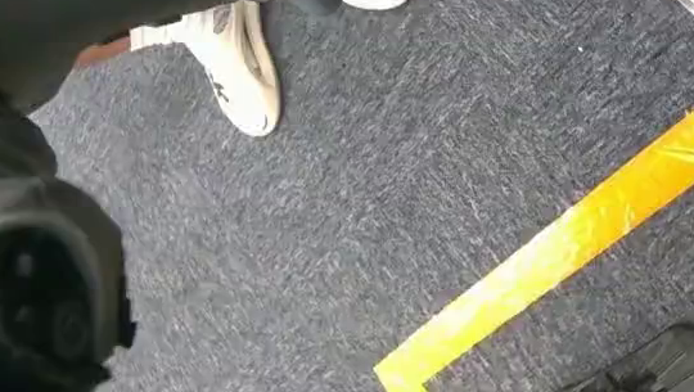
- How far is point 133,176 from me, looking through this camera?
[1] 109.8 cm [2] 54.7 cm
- 1
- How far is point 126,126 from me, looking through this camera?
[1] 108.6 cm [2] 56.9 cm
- 1
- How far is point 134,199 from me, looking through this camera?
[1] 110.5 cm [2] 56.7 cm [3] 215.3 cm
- 1
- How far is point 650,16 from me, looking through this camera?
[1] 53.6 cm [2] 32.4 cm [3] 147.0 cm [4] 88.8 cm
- 1
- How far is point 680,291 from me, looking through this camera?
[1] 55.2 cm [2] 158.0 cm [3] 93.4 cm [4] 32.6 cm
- 1
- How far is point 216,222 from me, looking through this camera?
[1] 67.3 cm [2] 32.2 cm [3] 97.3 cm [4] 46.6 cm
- 3
